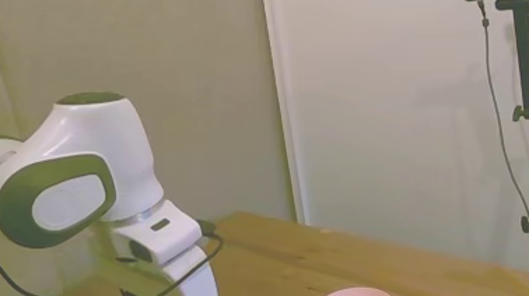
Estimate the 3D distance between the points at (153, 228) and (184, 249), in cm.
4.1
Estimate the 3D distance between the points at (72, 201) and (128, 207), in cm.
7.5
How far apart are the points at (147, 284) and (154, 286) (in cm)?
1.4
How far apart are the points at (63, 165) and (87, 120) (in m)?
0.05
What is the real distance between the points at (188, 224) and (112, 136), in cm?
12.6
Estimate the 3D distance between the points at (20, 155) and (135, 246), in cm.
14.7
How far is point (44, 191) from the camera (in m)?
0.51
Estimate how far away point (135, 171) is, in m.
0.59
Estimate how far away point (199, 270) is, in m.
0.60
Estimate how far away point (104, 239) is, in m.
0.61
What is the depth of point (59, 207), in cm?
51.8
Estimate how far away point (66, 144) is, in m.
0.54
